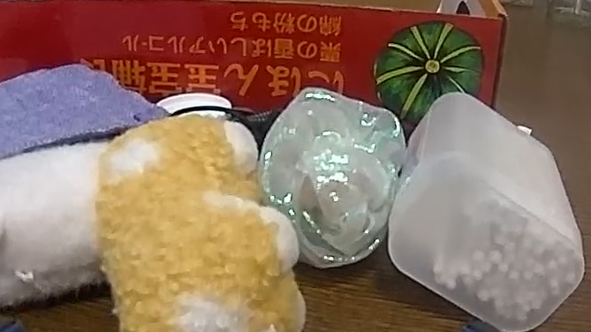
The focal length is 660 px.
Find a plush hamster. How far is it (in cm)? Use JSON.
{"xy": [13, 232], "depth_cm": 21.9}
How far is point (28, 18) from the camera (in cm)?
37.4
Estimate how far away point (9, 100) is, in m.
0.325
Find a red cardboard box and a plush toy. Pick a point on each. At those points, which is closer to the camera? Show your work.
Red cardboard box: at (249, 25), depth ≈ 35.3 cm
Plush toy: at (195, 256), depth ≈ 19.0 cm
Comparison: 19.0 < 35.3
Answer: plush toy
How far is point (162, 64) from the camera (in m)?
0.374
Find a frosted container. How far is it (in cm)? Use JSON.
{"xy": [485, 228], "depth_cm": 20.3}
